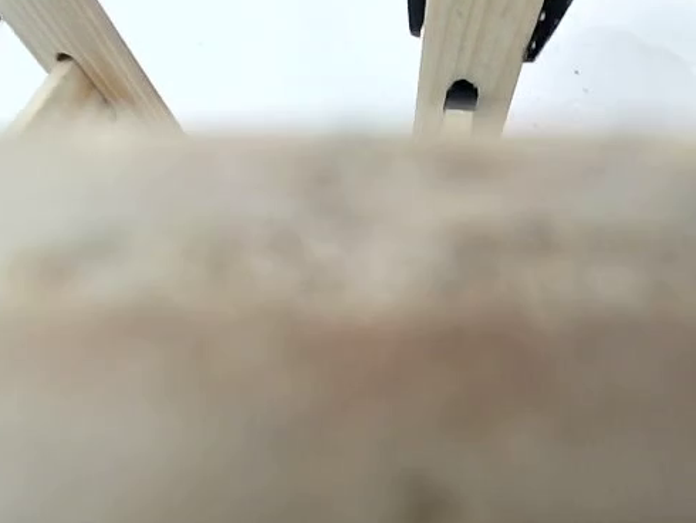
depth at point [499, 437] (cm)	5
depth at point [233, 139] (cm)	7
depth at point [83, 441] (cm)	5
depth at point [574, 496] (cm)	5
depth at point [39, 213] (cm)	7
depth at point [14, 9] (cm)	13
